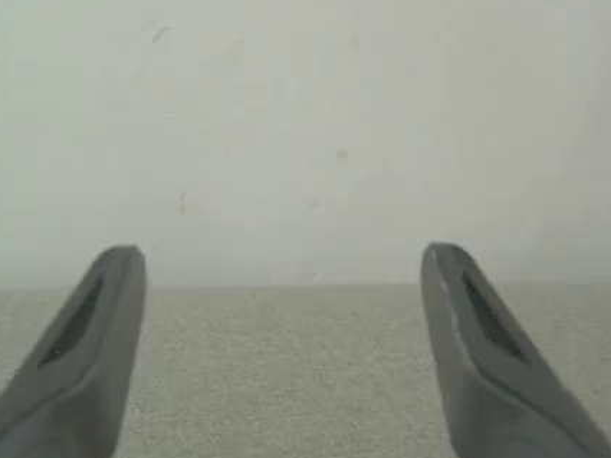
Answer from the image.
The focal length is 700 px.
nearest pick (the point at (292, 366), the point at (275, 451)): point at (275, 451)
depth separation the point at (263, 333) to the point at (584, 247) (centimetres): 31.3
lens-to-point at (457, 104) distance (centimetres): 57.2
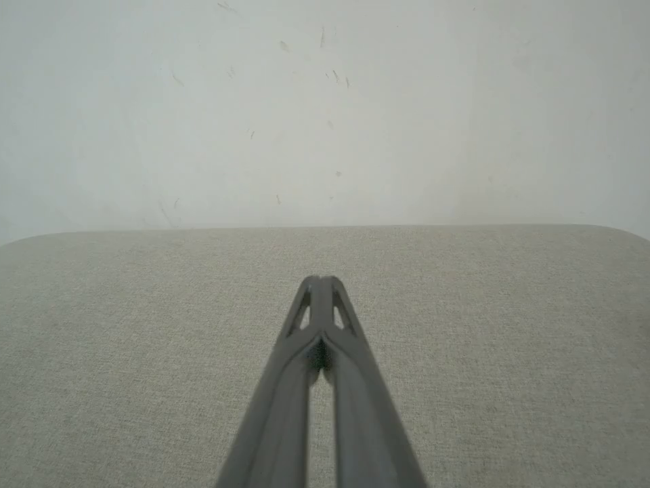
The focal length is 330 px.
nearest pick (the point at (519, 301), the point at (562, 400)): point at (562, 400)
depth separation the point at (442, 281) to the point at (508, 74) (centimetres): 16.8
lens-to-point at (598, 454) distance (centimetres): 18.3
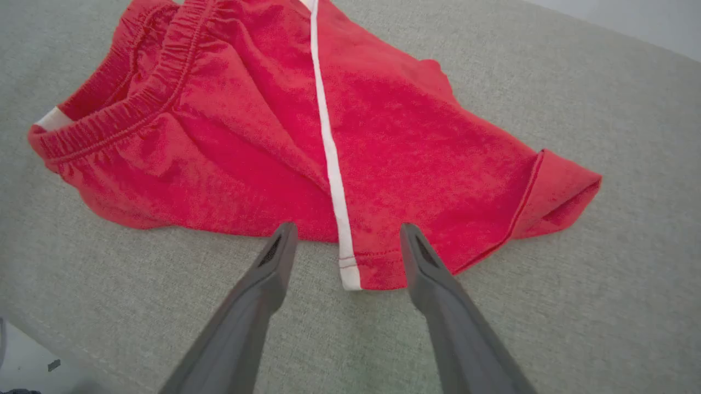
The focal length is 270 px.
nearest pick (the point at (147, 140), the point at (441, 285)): point at (441, 285)
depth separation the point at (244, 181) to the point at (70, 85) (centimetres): 4.1
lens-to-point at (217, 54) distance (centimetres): 16.1
